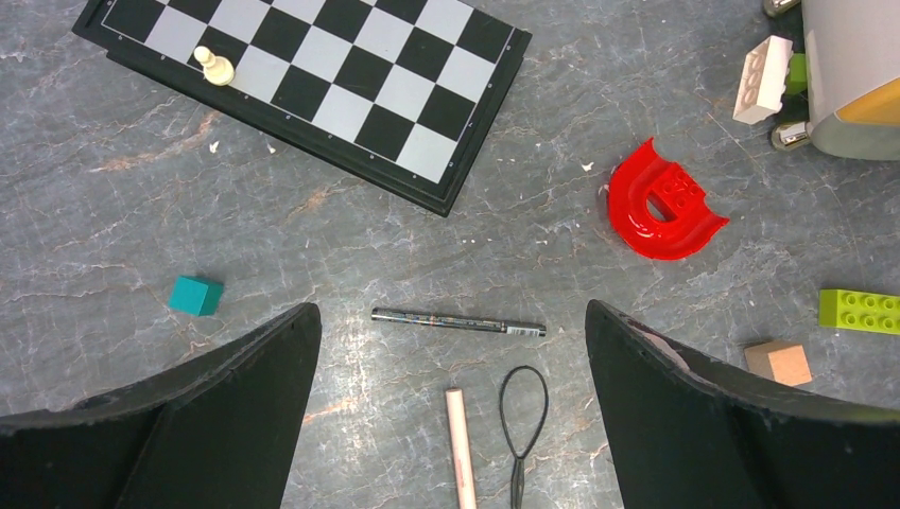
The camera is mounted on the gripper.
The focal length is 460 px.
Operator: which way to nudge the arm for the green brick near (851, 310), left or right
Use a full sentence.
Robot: The side of the gripper that the green brick near (851, 310) is on is the right.
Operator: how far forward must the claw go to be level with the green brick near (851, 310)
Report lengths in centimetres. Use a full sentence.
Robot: The gripper's remaining advance to be level with the green brick near (851, 310) is 12.1 centimetres.
